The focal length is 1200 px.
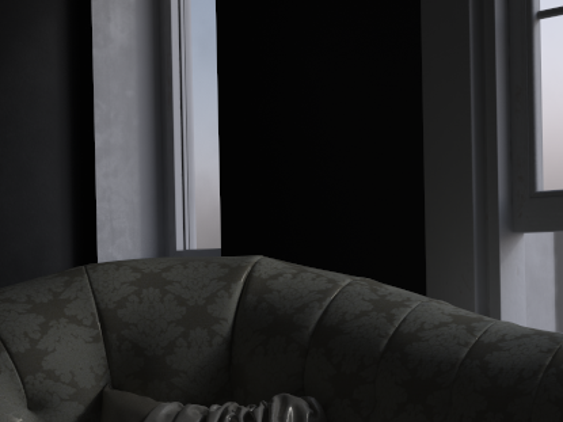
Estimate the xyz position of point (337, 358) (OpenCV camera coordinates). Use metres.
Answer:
(0.12, 0.32, 2.62)

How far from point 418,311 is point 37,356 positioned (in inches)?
33.2

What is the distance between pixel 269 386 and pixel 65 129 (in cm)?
242

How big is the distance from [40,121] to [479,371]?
2850 millimetres

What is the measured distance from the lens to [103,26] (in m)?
4.90

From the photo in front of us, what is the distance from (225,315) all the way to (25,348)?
0.44 metres

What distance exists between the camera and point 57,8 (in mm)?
4887

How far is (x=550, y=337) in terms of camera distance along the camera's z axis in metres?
2.38

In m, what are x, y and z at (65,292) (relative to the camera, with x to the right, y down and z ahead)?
(-0.49, 0.19, 2.85)

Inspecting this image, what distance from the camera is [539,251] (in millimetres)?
3328

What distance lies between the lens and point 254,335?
9.09ft

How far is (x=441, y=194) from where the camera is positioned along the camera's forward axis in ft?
10.4

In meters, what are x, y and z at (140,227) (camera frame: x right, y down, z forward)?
(-0.56, 0.07, 4.96)

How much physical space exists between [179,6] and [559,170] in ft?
7.93

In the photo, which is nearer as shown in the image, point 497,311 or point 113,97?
point 497,311

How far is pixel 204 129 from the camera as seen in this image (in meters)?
4.87

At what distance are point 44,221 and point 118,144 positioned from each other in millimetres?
422

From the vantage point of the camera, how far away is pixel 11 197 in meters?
4.73

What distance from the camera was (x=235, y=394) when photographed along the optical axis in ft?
9.18
